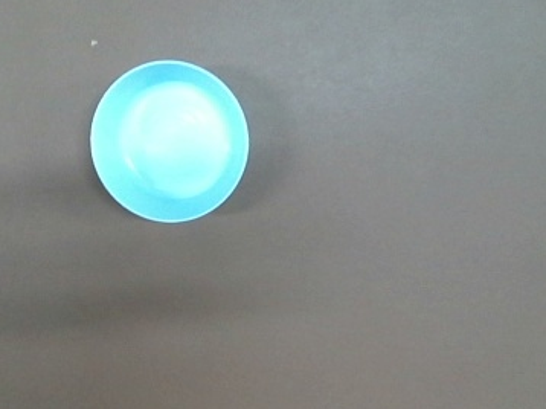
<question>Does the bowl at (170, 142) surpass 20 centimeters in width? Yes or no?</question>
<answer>no</answer>
